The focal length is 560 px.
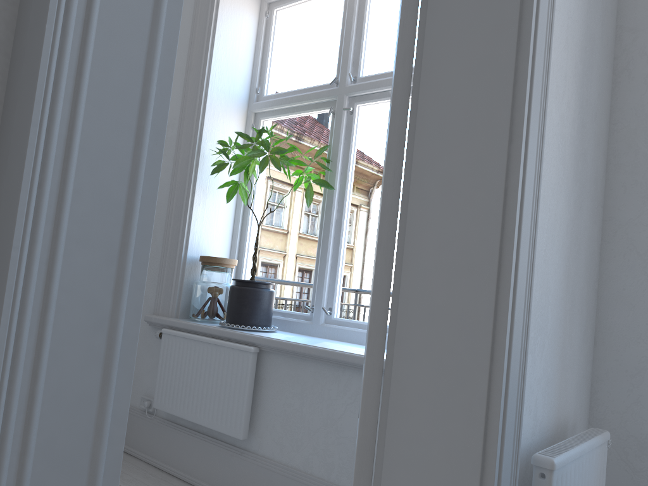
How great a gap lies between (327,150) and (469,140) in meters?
1.84

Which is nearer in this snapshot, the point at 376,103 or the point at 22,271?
the point at 22,271

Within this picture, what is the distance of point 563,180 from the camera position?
4.53 ft

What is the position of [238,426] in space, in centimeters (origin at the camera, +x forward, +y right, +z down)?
(243, -37, 78)

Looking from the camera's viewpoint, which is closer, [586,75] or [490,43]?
[490,43]

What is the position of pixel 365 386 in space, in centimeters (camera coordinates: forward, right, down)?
(114, 8, 28)

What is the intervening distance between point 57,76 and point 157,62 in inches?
3.2

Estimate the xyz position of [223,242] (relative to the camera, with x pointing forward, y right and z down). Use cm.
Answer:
(314, -56, -3)

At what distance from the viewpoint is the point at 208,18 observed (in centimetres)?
306

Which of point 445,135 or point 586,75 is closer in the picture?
point 445,135

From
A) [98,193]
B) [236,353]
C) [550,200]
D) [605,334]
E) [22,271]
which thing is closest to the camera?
[22,271]

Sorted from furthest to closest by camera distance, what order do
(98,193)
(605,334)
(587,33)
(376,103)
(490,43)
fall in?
(376,103) → (605,334) → (587,33) → (490,43) → (98,193)

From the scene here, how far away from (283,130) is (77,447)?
2842mm

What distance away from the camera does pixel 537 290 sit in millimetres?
1261

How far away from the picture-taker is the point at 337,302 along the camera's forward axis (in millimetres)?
2726

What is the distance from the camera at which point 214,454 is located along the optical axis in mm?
2578

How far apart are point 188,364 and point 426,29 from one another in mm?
2017

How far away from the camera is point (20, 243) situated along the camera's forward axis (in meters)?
0.36

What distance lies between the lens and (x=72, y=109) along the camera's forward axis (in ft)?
1.25

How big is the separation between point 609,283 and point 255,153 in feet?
5.29

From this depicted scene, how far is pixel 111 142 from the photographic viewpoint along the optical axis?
0.41 meters

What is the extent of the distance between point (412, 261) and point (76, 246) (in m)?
0.83

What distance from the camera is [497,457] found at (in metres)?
1.00
